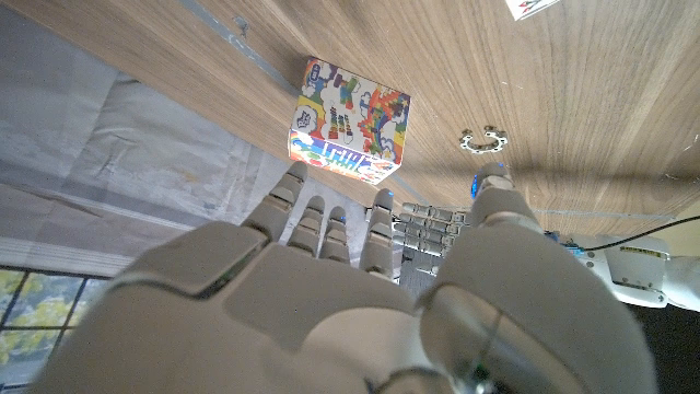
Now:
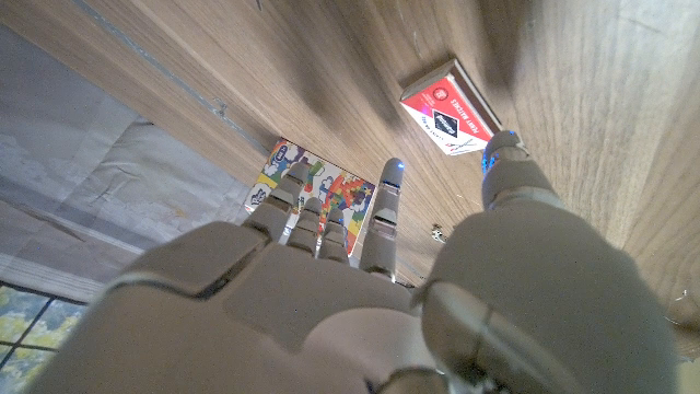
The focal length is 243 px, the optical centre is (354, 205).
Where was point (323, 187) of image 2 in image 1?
[363, 103]
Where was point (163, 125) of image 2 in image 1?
[152, 79]
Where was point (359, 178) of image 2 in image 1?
[394, 91]
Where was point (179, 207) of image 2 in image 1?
[188, 171]
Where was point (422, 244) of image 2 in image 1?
[443, 162]
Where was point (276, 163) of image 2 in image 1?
[312, 84]
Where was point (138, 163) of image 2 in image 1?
[133, 127]
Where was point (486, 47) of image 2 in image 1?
out of view
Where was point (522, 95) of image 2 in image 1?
out of view
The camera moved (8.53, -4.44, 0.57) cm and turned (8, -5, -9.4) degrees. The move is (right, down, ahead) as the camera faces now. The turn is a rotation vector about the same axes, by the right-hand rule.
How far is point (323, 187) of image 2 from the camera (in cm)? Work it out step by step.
Same point in image 1: (363, 103)
Lens distortion: small, but non-square pixels can throw off triangulation
Depth ≈ 28.3 cm
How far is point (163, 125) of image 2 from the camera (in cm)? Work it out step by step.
Same point in image 1: (152, 79)
Lens distortion: small, but non-square pixels can throw off triangulation
Depth ≈ 44.0 cm
